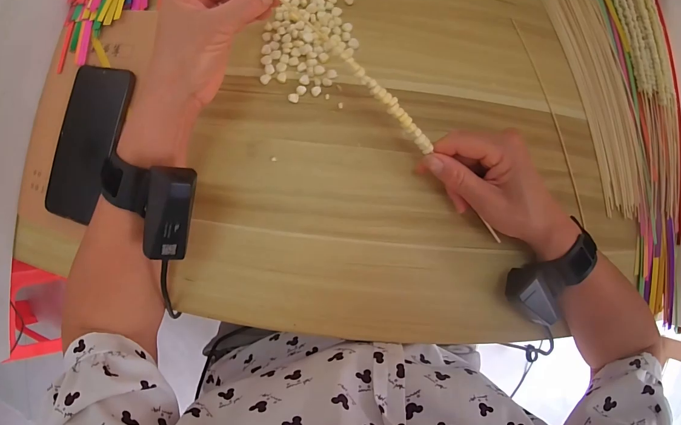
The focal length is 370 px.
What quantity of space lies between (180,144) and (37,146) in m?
0.209

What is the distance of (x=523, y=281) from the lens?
0.296m

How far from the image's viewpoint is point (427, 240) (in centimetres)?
32.6

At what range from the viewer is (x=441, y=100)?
0.337m

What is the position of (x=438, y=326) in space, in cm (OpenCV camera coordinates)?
(9.4, 10.8, 33.1)

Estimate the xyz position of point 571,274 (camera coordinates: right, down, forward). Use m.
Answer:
(0.211, 0.063, 0.287)

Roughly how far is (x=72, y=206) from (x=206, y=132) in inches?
6.65

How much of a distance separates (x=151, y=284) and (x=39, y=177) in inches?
7.50

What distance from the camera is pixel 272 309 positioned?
32.1 cm

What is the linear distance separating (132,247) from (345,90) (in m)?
0.229

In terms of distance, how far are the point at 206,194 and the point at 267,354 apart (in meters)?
0.205

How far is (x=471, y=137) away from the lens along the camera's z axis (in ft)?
0.899

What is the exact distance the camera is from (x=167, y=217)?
0.228 meters

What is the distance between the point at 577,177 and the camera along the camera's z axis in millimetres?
339

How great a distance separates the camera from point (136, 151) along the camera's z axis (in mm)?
234

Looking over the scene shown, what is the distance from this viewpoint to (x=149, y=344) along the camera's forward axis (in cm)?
28.9

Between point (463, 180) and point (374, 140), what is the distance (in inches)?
3.70

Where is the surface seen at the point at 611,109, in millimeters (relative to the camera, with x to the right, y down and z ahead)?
(324, -100, 337)
